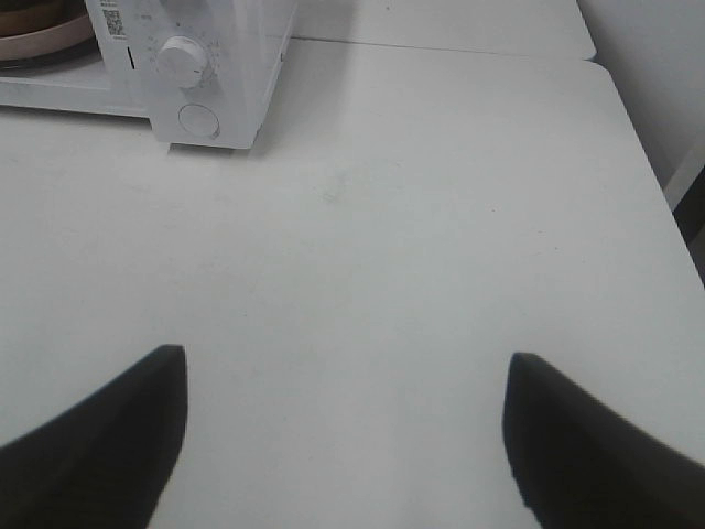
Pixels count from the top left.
**Tell me the sideways distance I'd have to cover to line up with the button. (Unit: centimetres) Positive means right.**
-13.2

**how much further does the gripper need to advance to be level with the button
(Unit: centimetres)**
40.9

